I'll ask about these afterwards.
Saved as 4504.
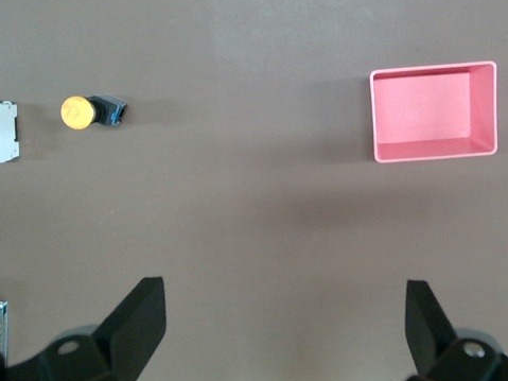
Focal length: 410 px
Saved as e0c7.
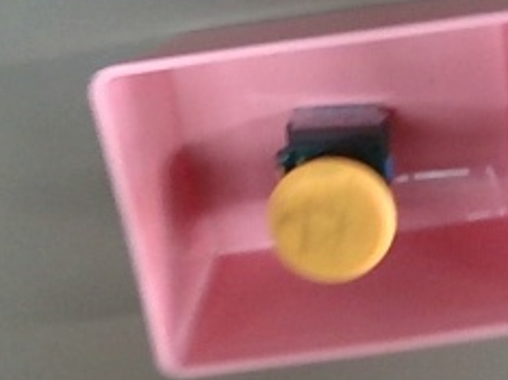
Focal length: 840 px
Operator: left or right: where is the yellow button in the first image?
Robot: left
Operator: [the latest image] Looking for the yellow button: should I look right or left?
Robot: right
